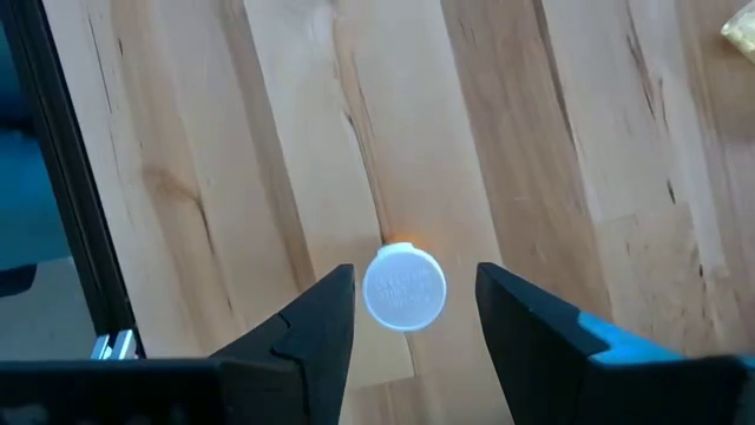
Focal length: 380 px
**How far is the white cap from my fingertips? Answer in meters.**
0.009 metres.

